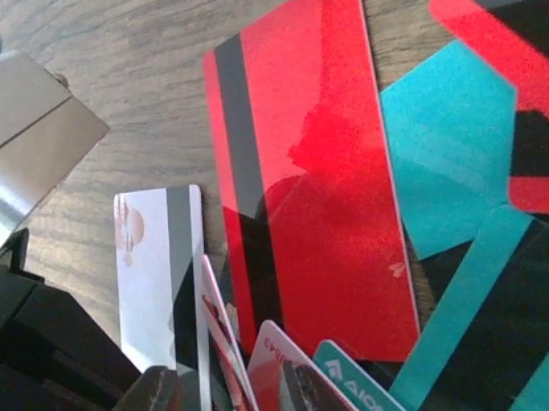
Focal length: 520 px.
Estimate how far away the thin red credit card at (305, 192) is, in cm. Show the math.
Real span ≈ 8.1 cm
Edge pixels: (274, 10), (330, 338)
Span in pixels = √((330 − 274)² + (338 − 10)²) = 333 px
Distance from the camera = focal length × real span / span in pixels = 520 × 8.1 / 333 = 12.6 cm
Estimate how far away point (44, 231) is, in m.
0.251
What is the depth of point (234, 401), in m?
0.145
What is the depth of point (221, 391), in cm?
15.0
